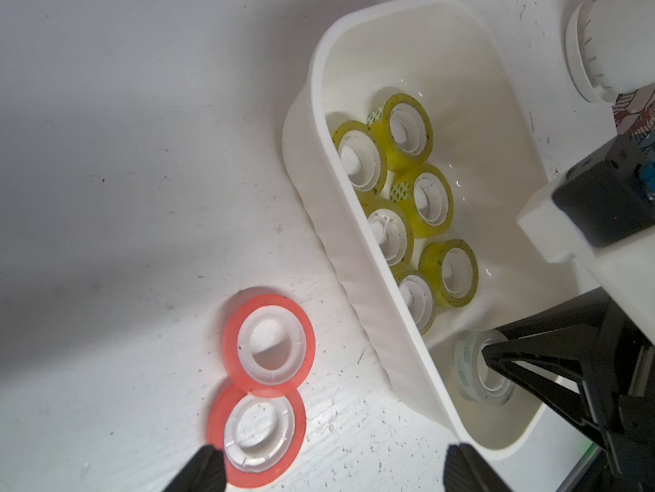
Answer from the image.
Q1. Along the gripper's pointing direction, how far is the fingertip plane from the tape at pixel (x=258, y=462)?
A. 8.8 cm
B. 4.0 cm
C. 5.9 cm
D. 2.6 cm
A1. C

Q2. Looking through the gripper camera, what's the vertical distance between the gripper's aim line and the tape at pixel (x=258, y=462)?
A. up by 8.7 cm
B. down by 8.7 cm
A2. B

Q3. Horizontal alignment with the tape at pixel (x=258, y=462) requires moving which way, left or right?
A. left
B. right
A3. A

